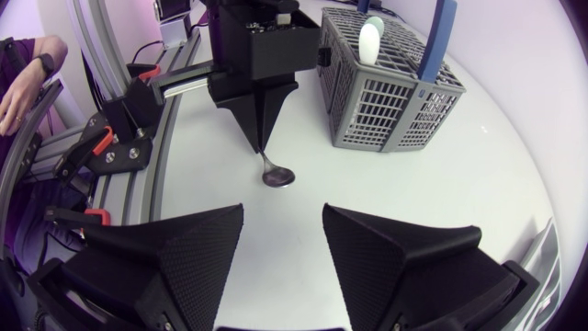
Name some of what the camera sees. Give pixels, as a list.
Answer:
- spoon [277,175]

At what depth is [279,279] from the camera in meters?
0.17

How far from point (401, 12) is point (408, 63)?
3.162 ft

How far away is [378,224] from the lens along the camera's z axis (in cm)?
6.7

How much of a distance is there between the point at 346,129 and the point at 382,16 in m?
0.90

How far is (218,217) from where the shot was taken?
0.09m

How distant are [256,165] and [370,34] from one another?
0.597 ft

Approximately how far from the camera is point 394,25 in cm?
26.7

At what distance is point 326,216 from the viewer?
111 millimetres

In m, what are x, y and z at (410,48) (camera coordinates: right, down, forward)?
(0.161, -0.138, 0.209)

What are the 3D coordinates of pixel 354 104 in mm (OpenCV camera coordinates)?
(70, -51, 200)

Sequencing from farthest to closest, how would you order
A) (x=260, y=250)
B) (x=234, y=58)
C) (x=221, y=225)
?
(x=260, y=250), (x=234, y=58), (x=221, y=225)

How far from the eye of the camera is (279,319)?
0.470 feet

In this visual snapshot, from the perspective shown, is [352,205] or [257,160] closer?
[352,205]

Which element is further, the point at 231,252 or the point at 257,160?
the point at 257,160

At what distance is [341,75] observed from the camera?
8.64 inches

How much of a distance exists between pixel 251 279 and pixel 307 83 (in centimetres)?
30.5

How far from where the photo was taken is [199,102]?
1.007ft
